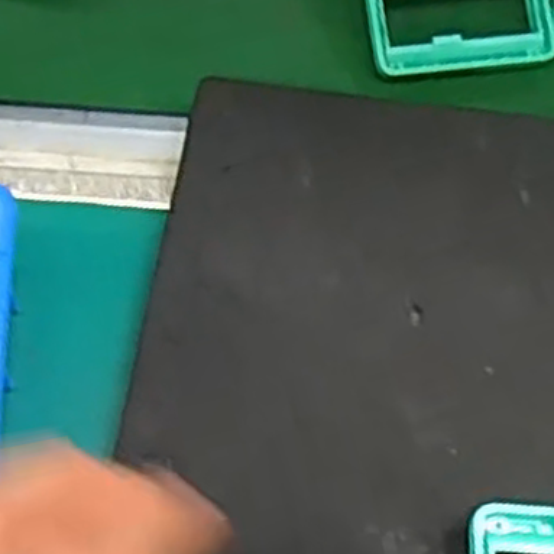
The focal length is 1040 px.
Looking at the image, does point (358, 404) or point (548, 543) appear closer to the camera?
point (548, 543)

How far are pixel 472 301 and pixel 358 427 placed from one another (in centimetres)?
6.2

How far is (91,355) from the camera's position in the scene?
1.322ft

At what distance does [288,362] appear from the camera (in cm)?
36.0

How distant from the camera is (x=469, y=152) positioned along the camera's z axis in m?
0.391

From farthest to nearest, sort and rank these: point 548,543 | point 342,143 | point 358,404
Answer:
point 342,143 > point 358,404 > point 548,543

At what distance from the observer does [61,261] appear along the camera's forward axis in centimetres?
40.1

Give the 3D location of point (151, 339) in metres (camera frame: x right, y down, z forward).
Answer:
(-0.044, 0.021, 0.365)

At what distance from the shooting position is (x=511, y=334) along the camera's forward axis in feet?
1.203

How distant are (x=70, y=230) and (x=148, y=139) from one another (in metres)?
0.055

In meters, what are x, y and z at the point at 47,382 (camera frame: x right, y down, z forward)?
(-0.086, 0.039, 0.394)

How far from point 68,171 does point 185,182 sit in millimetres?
61

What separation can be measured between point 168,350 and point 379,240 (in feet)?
0.282

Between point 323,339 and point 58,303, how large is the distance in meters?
0.106

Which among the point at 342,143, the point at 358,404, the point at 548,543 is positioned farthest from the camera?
the point at 342,143

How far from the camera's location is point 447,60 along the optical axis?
0.445 m

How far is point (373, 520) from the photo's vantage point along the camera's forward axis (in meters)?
0.338

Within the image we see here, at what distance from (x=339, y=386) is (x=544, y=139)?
127 mm

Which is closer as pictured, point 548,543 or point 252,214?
point 548,543

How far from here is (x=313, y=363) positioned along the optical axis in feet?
1.184

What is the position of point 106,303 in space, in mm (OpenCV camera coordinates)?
(-67, 10, 408)

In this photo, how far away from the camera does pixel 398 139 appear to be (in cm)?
39.3

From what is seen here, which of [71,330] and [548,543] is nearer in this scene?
[548,543]
